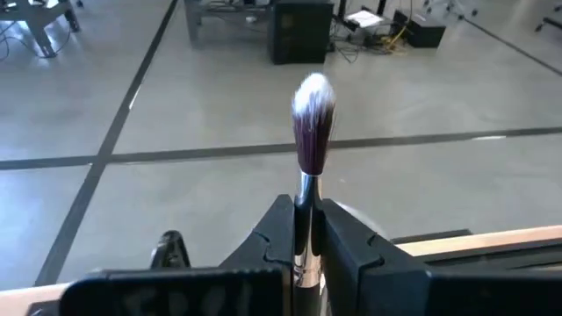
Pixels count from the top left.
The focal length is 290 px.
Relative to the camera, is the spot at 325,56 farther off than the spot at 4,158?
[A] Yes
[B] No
A

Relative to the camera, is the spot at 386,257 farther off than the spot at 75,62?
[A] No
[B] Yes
A

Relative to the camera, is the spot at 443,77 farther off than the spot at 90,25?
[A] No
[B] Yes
A

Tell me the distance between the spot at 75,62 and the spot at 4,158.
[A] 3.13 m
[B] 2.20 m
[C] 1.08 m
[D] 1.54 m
C

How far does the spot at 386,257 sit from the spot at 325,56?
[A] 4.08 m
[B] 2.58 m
B

